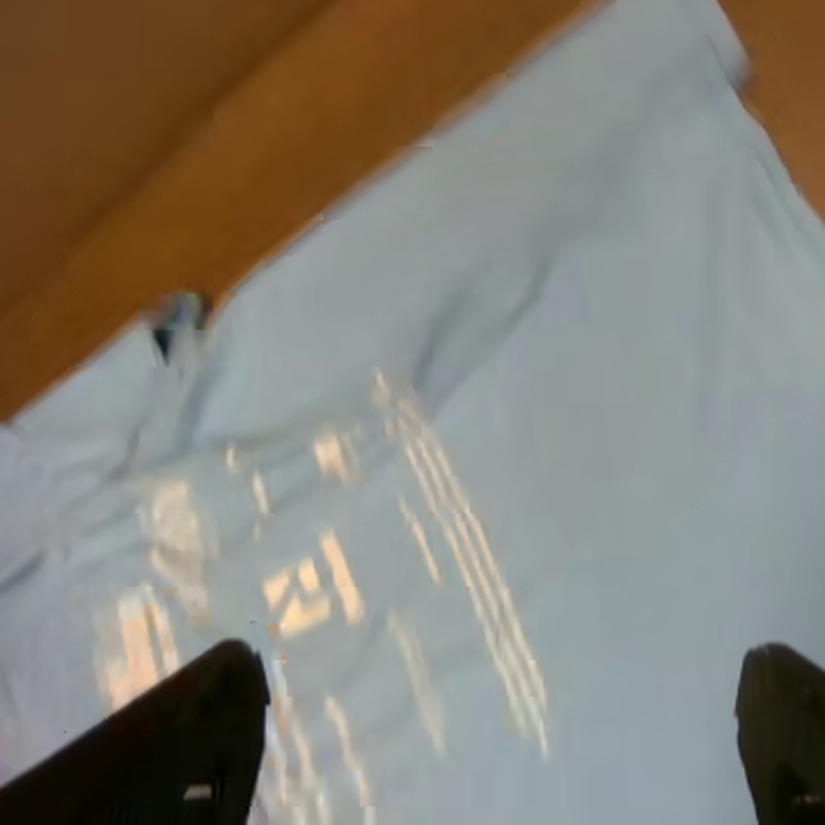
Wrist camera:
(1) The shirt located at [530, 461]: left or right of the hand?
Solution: right
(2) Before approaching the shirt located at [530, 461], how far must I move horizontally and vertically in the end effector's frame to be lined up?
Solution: right by 1.5 centimeters, then down by 13.2 centimeters
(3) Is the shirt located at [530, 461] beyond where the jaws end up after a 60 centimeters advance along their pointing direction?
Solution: no
